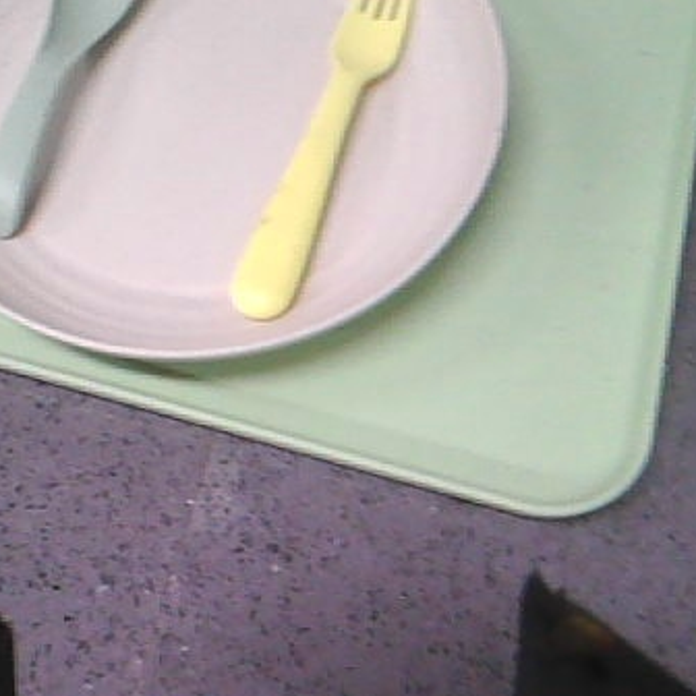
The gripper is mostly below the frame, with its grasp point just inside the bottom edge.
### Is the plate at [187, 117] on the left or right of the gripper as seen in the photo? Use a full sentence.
Relative to the gripper, the plate at [187, 117] is on the left.

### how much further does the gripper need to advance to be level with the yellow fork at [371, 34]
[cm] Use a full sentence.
Projected onto the approach axis, the distance from the fingertips to the yellow fork at [371, 34] comes to 32.6 centimetres.

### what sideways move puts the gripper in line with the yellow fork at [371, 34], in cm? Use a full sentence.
The lateral shift required before the jaws line up with the yellow fork at [371, 34] is 4.7 centimetres to the right.

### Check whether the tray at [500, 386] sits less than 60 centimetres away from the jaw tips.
Yes.

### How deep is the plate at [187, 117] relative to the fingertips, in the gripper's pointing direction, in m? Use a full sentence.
Along the tool axis, the plate at [187, 117] sits beyond the tool tip by 0.305 metres.

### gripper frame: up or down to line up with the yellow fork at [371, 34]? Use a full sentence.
In the gripper's frame, the vertical direction toward the yellow fork at [371, 34] is up.

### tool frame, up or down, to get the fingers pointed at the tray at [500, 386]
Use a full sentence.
In the gripper's frame, the vertical direction toward the tray at [500, 386] is down.

